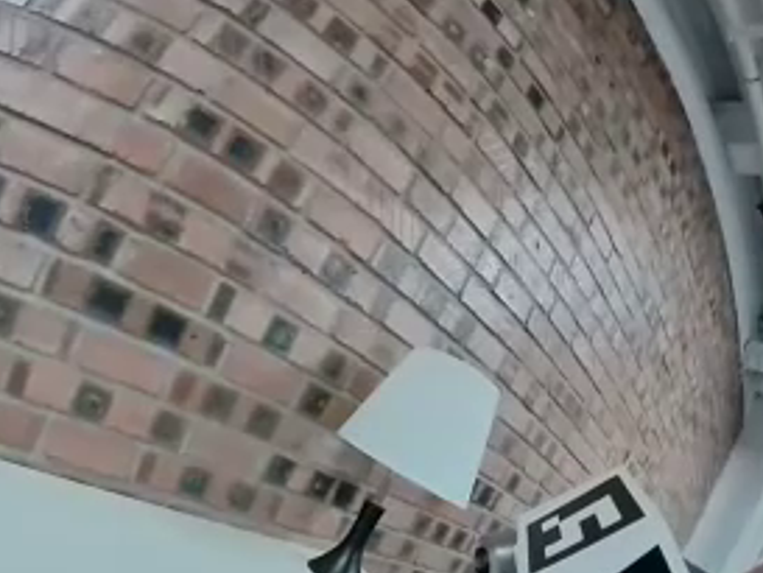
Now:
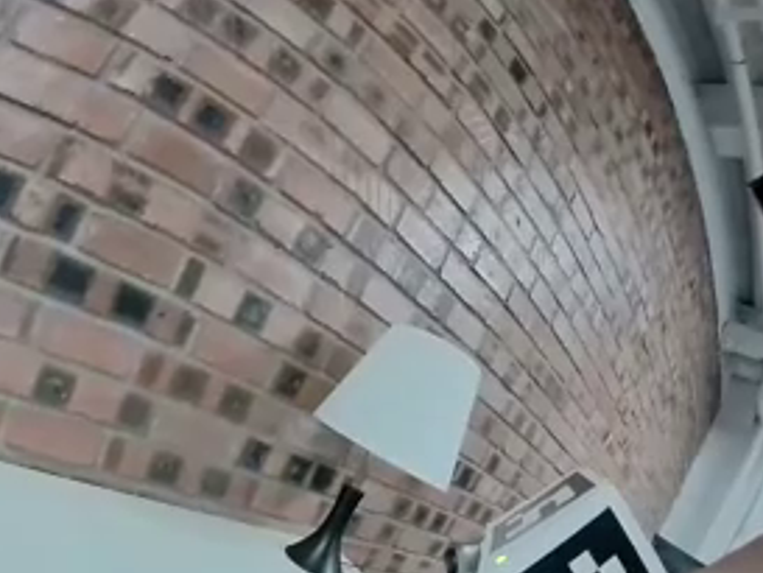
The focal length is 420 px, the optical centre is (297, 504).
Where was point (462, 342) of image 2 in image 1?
[483, 364]
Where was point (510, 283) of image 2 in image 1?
[529, 306]
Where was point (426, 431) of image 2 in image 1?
[445, 451]
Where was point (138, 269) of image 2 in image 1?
[173, 293]
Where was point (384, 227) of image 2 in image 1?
[406, 253]
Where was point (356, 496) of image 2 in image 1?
[377, 512]
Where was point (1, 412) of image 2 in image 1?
[41, 424]
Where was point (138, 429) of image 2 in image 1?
[170, 444]
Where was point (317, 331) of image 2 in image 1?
[341, 353]
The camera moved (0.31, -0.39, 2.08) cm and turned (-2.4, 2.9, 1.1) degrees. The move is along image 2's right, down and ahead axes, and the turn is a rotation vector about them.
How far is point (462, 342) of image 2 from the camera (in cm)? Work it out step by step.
Same point in image 1: (483, 364)
Lens distortion: too large to triangulate
Depth ≈ 72.2 cm
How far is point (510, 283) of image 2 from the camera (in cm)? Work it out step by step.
Same point in image 1: (529, 306)
Lens distortion: too large to triangulate
Depth ≈ 71.5 cm
